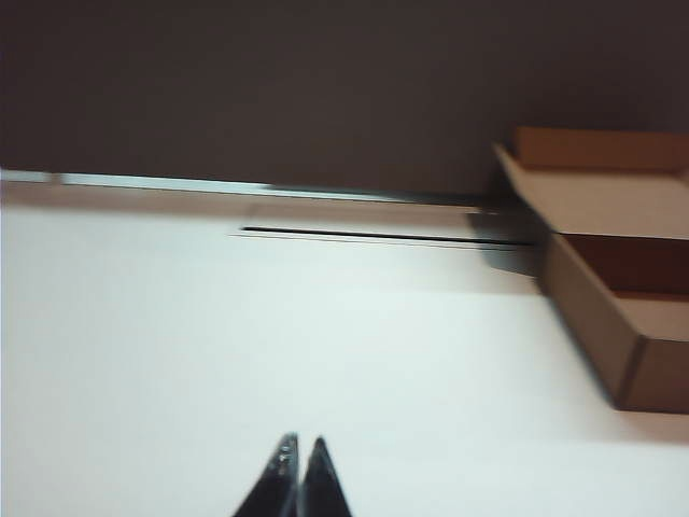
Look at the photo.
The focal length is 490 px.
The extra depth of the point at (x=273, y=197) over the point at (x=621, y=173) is 0.11 metres.
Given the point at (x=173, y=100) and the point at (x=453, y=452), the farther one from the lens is the point at (x=173, y=100).
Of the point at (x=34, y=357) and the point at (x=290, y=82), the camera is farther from the point at (x=290, y=82).
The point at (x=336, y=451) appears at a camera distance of 0.31 metres.
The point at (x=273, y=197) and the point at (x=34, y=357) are 0.42 metres apart.
